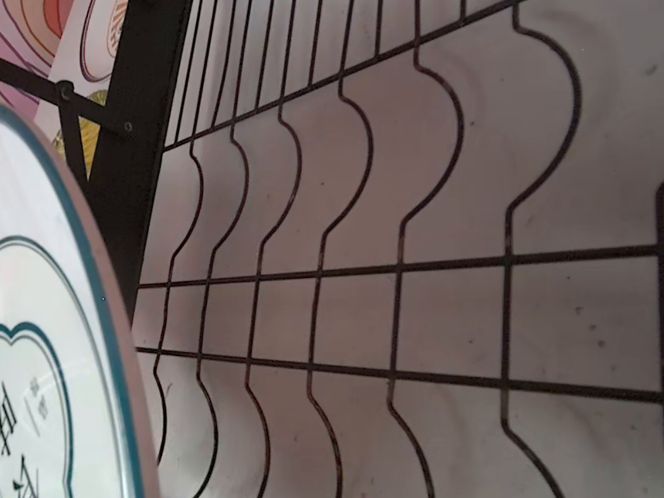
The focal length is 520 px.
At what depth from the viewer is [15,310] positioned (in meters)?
0.139

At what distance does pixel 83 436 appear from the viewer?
4.64 inches

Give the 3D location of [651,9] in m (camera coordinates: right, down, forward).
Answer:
(0.089, -0.067, 0.200)

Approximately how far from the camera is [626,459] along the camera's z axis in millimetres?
176

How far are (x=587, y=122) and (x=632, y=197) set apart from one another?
27 millimetres

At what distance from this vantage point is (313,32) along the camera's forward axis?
281 mm

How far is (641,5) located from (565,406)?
0.117m

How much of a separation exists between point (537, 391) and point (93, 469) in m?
0.135

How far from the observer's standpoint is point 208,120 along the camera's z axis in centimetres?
32.0

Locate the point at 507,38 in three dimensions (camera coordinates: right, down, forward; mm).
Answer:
(58, -71, 222)

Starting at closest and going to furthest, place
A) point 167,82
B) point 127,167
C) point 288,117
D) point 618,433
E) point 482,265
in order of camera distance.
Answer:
point 618,433 < point 482,265 < point 288,117 < point 127,167 < point 167,82

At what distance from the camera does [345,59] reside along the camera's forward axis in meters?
0.262

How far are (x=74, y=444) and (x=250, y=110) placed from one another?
0.714 feet

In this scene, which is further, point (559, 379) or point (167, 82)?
point (167, 82)

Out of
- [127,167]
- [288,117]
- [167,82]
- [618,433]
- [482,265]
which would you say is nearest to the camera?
[618,433]

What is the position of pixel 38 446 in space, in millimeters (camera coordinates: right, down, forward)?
(-83, 55, 133)

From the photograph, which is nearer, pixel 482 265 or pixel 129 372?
pixel 129 372

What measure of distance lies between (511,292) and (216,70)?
0.712 feet

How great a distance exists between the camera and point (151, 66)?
33.1 cm

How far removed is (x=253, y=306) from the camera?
26.2cm

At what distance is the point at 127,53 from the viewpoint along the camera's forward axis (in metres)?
0.316

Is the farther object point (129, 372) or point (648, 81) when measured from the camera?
point (648, 81)

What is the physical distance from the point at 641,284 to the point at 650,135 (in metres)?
0.041
